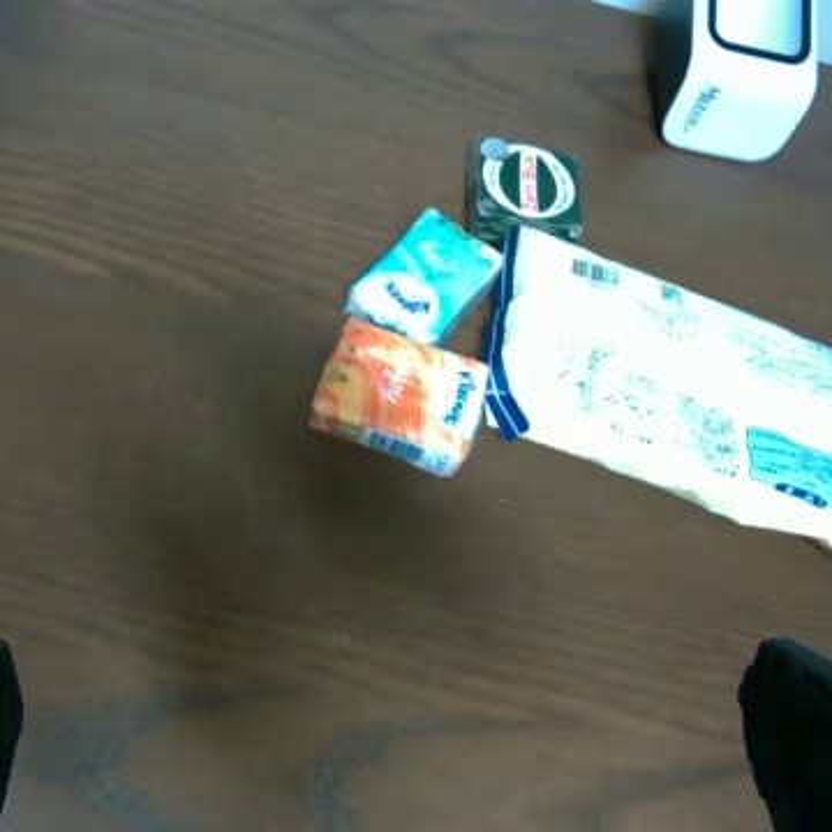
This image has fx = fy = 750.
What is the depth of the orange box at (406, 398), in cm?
34.3
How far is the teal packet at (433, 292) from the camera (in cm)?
38.3
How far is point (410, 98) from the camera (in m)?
0.481
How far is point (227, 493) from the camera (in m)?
0.338
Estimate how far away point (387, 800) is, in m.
0.294
